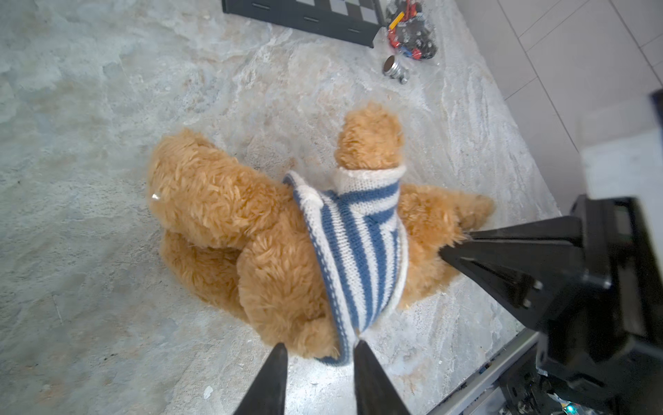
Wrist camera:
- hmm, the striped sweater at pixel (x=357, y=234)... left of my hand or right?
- Looks like right.
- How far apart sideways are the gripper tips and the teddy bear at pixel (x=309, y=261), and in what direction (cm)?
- 0.5 cm to the left, more or less.
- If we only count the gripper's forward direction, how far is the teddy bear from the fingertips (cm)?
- 4.6 cm ahead.
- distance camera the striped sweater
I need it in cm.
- Somewhere near 13.9 cm.
